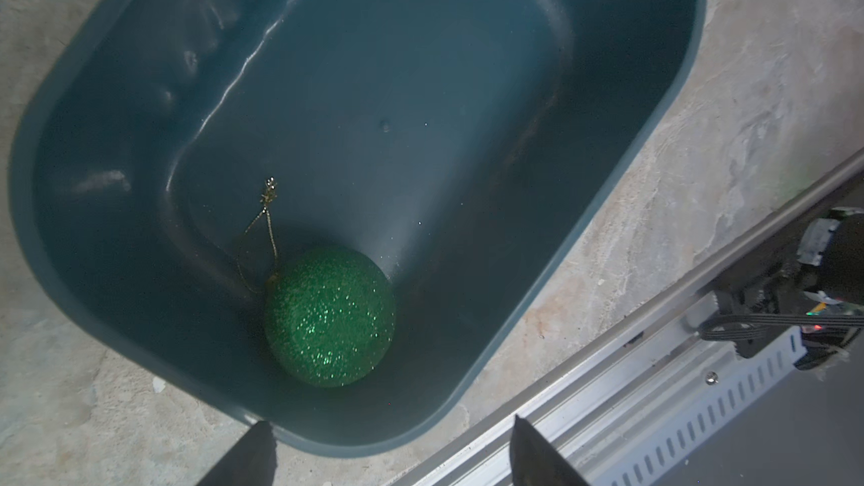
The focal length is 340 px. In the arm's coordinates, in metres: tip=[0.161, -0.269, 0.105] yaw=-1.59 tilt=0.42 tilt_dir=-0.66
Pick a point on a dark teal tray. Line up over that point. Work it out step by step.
Dark teal tray: at (447, 74)
Where the gripper would land: (363, 342)
Gap right in the image ≈ 0.054 m
Gap up in the image ≈ 0.119 m
Image right, in the arm's axes = (cos(yaw), sin(yaw)) = (cos(-1.59), sin(-1.59)) = (-0.019, -1.000)
Image up, in the arm's axes = (-sin(yaw), cos(yaw)) = (1.000, -0.019)
Move = gap right × image right + gap up × image up = 0.054 × (-0.019, -1.000) + 0.119 × (1.000, -0.019) = (0.118, -0.056) m
New position = tip + move = (0.161, -0.269) + (0.118, -0.056) = (0.279, -0.325) m
Distance to move = √(0.118² + (-0.056)²) = 0.131 m
Already lined up (within 0.02 m)? 0.131 ≥ 0.02, so no
